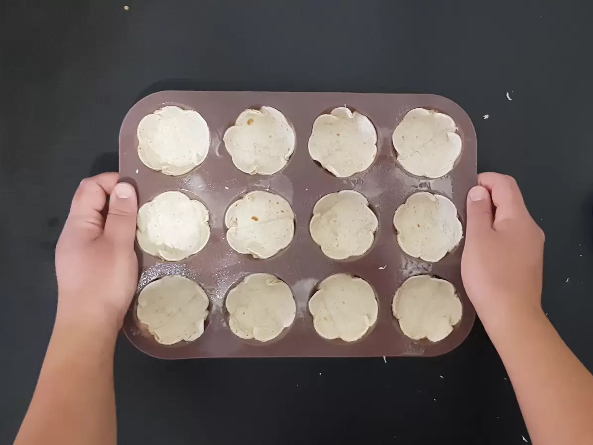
Prompt: Could you work out the distance between the flower-shaped tortilla seen at (173, 226) and the silicone muffin pan seen at (303, 199)?
[a] 0.12 m
[b] 0.21 m
Response: a

Prompt: Give the depth of the silicone muffin pan relative to the camera.
[a] 0.30 m
[b] 0.51 m
Response: b

Prompt: What's the length of the vector from the spot at (22, 374) to the spot at (371, 311)?
[a] 1.02 m
[b] 0.33 m
[c] 0.70 m
[d] 0.48 m
Response: b

Prompt: Looking at this photo, what's the depth of the flower-shaped tortilla seen at (173, 226)?
[a] 0.86 m
[b] 0.29 m
[c] 0.50 m
Response: c

Prompt: From this vantage point, how far off is the spot at (328, 79)?
[a] 0.56 m
[b] 1.17 m
Response: a

Prompt: What's the distance from my viewpoint to the spot at (51, 140)?
[a] 0.85 m
[b] 0.53 m
[c] 1.37 m
Response: b

